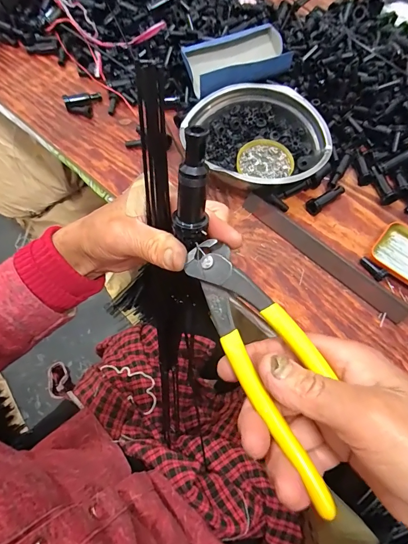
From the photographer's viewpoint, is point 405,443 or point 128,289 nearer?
point 405,443

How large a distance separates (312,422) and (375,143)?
509mm

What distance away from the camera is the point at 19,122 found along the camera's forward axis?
635 mm

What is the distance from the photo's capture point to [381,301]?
0.441 metres

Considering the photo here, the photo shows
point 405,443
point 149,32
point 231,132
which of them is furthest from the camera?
point 149,32

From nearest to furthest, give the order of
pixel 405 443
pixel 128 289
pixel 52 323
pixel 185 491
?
pixel 405 443
pixel 52 323
pixel 185 491
pixel 128 289

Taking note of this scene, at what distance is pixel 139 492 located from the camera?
0.372 meters

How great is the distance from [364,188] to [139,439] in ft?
1.705

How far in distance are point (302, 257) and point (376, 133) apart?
256mm

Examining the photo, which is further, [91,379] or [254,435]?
[91,379]

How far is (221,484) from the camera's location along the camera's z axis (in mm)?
459

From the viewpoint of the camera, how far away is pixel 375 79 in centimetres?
55.0

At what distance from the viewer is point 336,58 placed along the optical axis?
0.563 meters

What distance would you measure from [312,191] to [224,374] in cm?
40.9

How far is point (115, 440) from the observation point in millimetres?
484

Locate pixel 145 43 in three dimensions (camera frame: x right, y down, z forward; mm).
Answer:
(-110, -427, 629)

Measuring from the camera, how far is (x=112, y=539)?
0.251 meters

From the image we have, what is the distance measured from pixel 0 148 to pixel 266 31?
29.28 inches

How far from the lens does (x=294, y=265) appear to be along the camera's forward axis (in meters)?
0.475

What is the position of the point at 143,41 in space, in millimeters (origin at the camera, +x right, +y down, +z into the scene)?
(-113, -431, 629)

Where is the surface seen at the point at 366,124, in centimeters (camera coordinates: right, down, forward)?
(26.5, -23.9, 54.9)

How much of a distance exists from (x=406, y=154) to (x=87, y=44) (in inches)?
24.52

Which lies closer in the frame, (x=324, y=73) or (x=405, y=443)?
(x=405, y=443)
